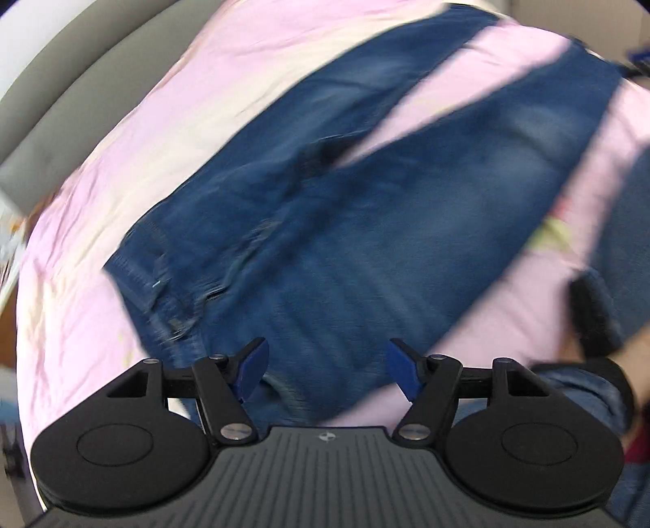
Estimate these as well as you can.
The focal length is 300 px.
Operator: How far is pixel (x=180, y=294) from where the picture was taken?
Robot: 303 millimetres
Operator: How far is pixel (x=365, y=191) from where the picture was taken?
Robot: 307 millimetres
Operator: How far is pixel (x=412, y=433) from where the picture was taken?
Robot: 60 millimetres
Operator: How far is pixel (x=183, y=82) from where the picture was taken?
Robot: 594 millimetres
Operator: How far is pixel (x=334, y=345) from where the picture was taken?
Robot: 242 millimetres
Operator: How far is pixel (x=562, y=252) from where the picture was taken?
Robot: 241 millimetres
